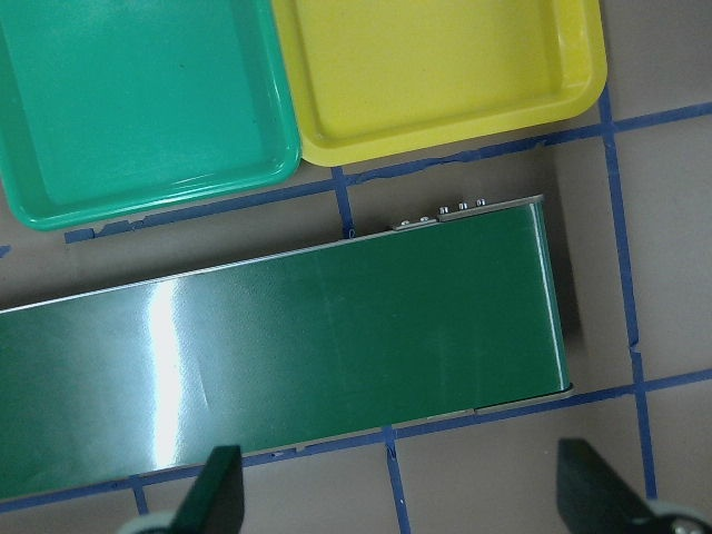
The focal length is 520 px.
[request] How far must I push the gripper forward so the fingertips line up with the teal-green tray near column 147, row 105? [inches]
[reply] 11.8
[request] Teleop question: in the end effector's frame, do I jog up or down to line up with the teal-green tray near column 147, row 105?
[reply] up
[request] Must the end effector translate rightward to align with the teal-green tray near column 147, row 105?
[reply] no
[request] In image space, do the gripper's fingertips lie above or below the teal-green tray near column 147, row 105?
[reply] below
